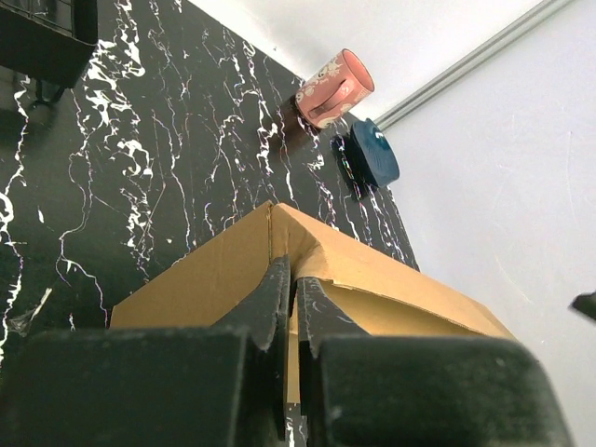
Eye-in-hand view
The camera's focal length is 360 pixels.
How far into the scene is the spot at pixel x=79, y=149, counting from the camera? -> About 298 mm
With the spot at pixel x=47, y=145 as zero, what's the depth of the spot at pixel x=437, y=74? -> About 552 mm
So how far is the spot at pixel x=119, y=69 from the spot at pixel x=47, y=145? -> About 130 mm
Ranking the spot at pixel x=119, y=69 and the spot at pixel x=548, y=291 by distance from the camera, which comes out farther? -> The spot at pixel x=548, y=291
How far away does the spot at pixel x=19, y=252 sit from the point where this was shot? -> About 237 mm
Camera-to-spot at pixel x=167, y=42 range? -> About 436 mm
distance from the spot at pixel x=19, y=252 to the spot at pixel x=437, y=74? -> About 863 mm
